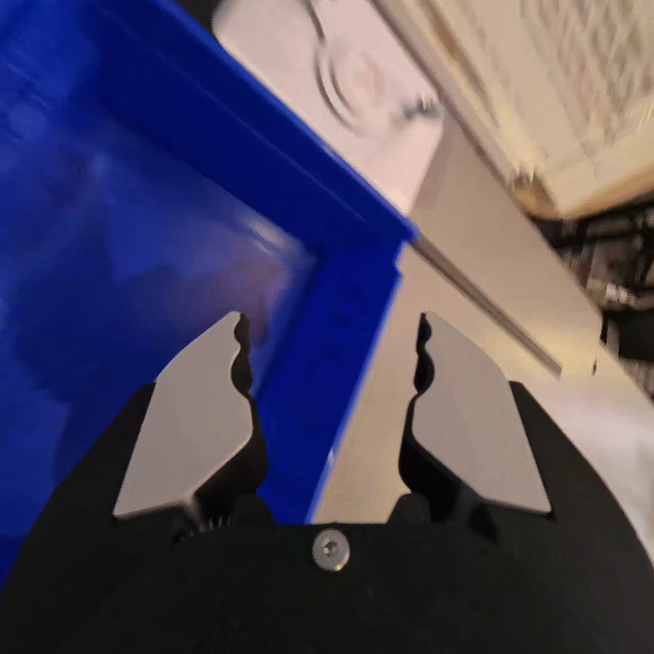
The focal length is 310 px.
camera depth of point (250, 158) ... 8.1 in
point (250, 158) distance from point (309, 223) ... 2.5 in
lens-to-point (3, 446) distance ... 7.4 in
camera-nearest of point (309, 223) and point (119, 456) ... point (119, 456)
